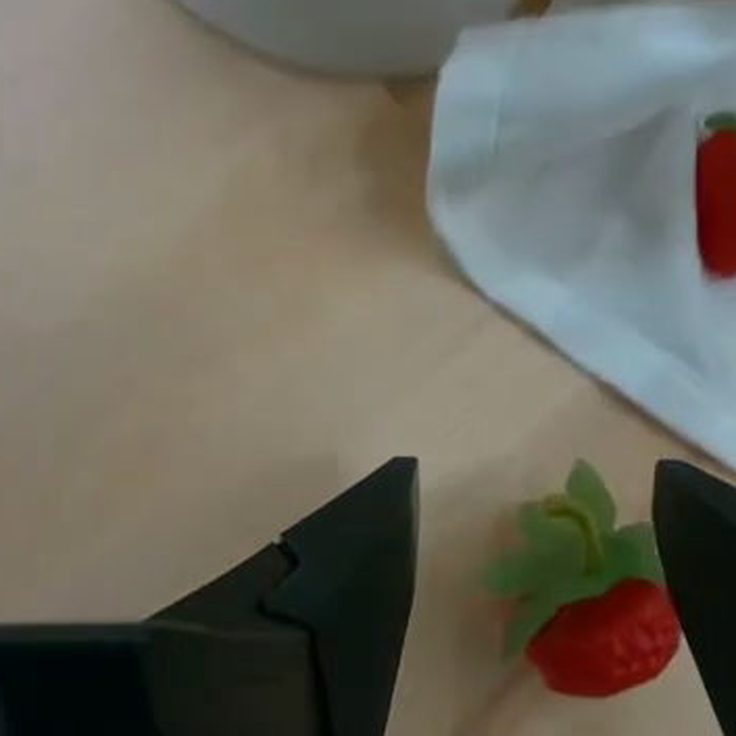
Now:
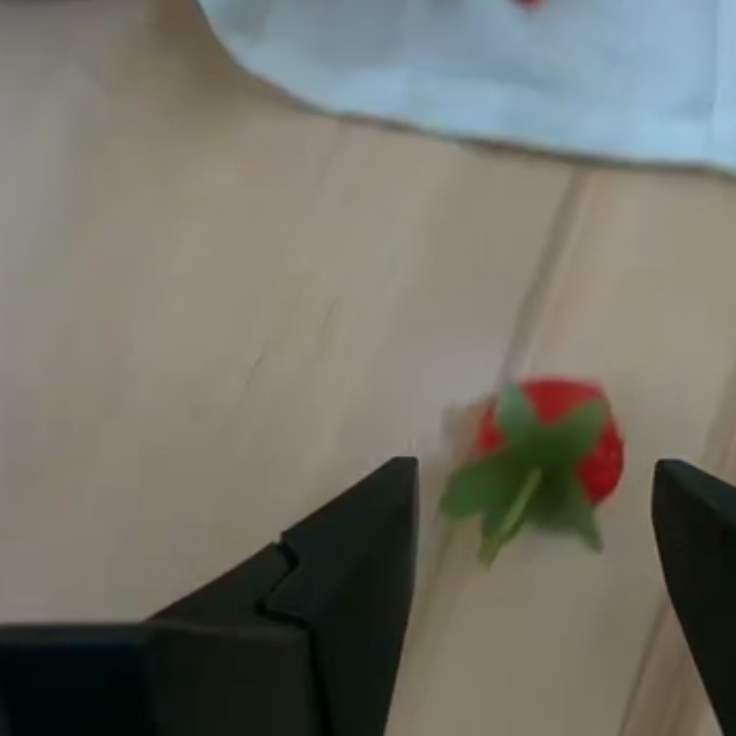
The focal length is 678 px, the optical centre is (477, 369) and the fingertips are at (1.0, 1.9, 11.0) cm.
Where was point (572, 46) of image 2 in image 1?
out of view
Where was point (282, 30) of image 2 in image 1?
[485, 202]
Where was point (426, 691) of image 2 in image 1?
out of view
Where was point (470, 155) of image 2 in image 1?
[598, 398]
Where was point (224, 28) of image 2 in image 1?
[436, 181]
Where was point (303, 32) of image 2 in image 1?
[502, 211]
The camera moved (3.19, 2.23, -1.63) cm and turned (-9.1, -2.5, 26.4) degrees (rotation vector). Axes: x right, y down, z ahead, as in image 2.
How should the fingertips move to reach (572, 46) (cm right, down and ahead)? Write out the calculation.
In image 1: out of view, so can't triangulate
Estimated depth: about 18.1 cm
Right of the camera = (x - centre x) * depth / focal length = (572 - 477) * 18.1 / 678 = 2.5 cm
Down from the camera = (y - centre y) * depth / focal length = (46 - 369) * 18.1 / 678 = -8.6 cm
Offset = (right, down, depth) - fingertips = (2.5, -8.6, 18.1) - (1.0, 1.9, 11.0) = (1.5, -10.5, 7.1) cm
Between the fingers? no
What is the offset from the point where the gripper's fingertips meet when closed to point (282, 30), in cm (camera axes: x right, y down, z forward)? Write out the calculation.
In image 1: (485, 202)
Lens distortion: small
Without the rotation = (485, 202) rotated by (9.1, 2.5, -26.4) degrees = (410, 94)
Disparity in x = 410 - 282 = 128 px
Pixels from centre = 410 - 477 = -67 px
Depth = (focal length * move right - pixels from centre * move ahead) / disparity = (678 * 3.19 - (-67) * (-1.63)) / 128 = (2162.82 - 109.21) / 128 = 2053.61 / 128 = 16.0 cm
Right of the camera = (x - centre x) * depth / focal length = (282 - 477) * 16.0 / 678 = -4.6 cm
Down from the camera = (y - centre y) * depth / focal length = (30 - 369) * 16.0 / 678 = -8.0 cm
Offset = (right, down, depth) - fingertips = (-4.6, -8.0, 16.0) - (1.0, 1.9, 11.0) = (-5.6, -9.9, 5.0) cm
Between the fingers? no
